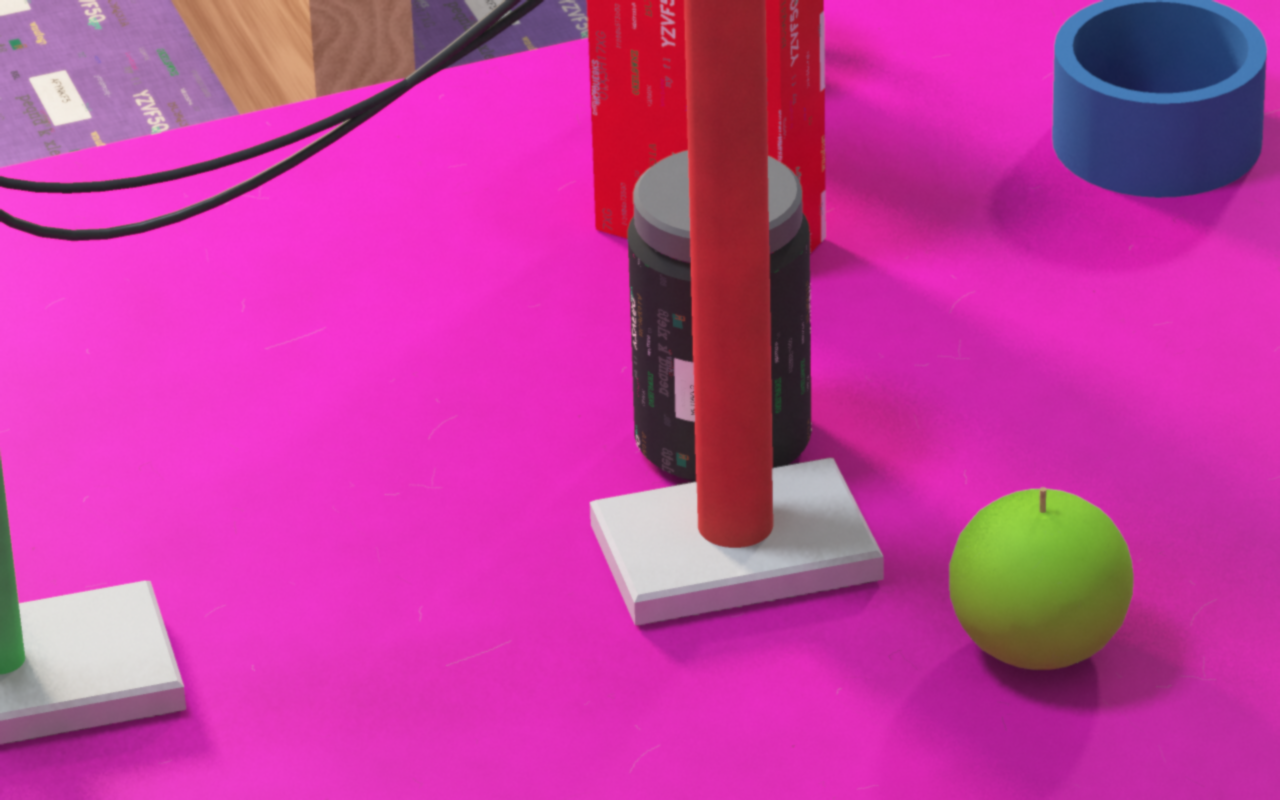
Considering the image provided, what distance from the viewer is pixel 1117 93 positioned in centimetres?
223.6

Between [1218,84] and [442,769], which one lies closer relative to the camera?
[442,769]

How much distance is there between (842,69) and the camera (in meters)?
2.348

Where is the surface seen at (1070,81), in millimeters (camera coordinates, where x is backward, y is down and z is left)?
(-2250, -137, -185)

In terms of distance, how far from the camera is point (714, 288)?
196.6cm

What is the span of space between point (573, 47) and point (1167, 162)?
0.291 meters

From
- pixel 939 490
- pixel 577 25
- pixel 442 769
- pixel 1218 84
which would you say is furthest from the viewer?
pixel 577 25

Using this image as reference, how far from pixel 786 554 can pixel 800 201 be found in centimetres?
13.8

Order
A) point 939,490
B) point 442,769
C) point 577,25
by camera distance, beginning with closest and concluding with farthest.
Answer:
point 442,769 < point 939,490 < point 577,25

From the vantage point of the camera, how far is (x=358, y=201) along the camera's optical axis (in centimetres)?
227.0

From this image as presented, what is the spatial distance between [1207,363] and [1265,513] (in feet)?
0.344

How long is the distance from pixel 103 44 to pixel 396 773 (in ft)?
5.859

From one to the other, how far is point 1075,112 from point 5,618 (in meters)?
0.554

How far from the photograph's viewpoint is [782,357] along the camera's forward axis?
6.763 feet

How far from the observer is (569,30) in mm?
3669

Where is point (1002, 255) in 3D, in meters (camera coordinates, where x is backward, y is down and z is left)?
(-2.223, -0.061, -0.154)

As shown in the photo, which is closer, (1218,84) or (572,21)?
(1218,84)

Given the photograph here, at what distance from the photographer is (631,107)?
2.199 metres

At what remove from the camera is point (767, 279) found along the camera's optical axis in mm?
1973

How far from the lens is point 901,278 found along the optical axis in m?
2.211

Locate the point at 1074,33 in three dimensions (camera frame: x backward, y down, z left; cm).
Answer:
(-227.6, -16.0, -18.9)

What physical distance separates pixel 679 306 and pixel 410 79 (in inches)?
7.72
